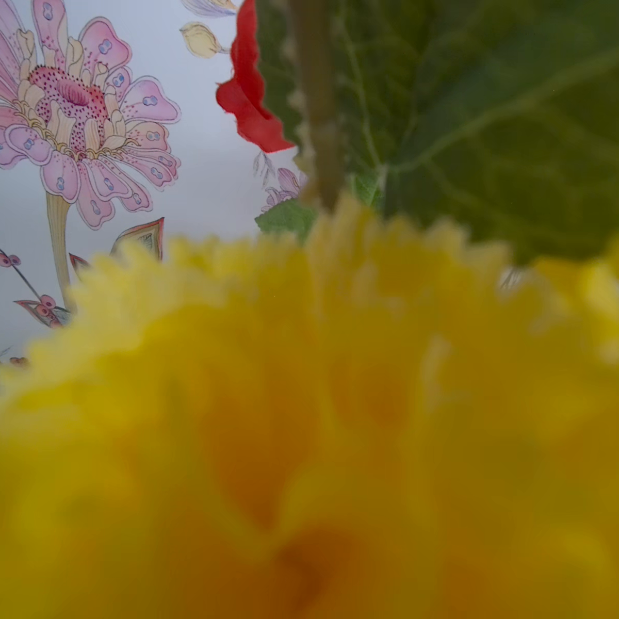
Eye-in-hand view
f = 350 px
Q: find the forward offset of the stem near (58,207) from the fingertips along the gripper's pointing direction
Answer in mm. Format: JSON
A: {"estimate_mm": 229}
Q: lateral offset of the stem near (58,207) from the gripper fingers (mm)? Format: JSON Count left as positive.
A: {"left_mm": 242}
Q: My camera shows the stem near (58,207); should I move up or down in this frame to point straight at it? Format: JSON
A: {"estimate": "up"}
